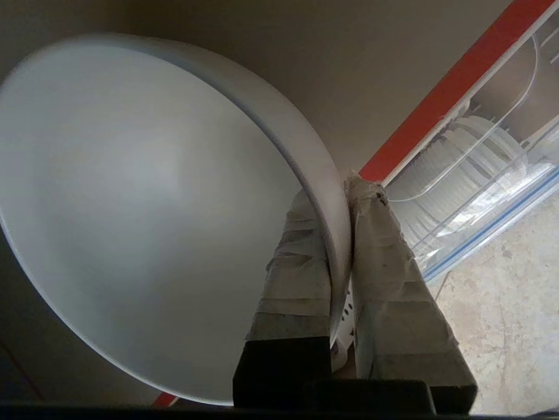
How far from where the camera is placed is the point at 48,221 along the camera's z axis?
0.147 metres

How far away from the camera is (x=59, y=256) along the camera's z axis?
0.150m

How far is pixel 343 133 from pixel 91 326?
0.129 m

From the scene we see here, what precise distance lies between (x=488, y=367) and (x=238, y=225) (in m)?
0.676

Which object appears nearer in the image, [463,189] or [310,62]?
[310,62]

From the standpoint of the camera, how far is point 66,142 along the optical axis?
0.454 feet

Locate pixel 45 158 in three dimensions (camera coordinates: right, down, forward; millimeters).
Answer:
(-83, -18, 138)

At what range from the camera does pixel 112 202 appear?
0.157m

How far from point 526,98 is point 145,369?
32.6 centimetres

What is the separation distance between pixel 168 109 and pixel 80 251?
0.221 feet

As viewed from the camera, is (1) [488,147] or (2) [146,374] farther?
(1) [488,147]

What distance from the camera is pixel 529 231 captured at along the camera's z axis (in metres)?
0.555

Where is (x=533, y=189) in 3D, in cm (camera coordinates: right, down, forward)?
(20.2, -1.7, 28.0)

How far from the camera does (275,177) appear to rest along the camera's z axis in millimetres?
144

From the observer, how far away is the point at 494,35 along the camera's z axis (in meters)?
0.115

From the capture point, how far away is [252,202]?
151 mm

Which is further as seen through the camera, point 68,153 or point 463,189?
point 463,189

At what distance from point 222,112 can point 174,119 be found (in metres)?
0.020

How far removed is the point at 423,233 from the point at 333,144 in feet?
0.712

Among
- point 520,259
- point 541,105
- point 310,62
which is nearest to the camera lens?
point 310,62

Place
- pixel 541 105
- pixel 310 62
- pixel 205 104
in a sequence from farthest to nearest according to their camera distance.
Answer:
1. pixel 541 105
2. pixel 310 62
3. pixel 205 104

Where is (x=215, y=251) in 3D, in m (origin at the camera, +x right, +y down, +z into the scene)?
(-0.026, 0.017, 0.160)

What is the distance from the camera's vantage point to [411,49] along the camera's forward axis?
135 mm
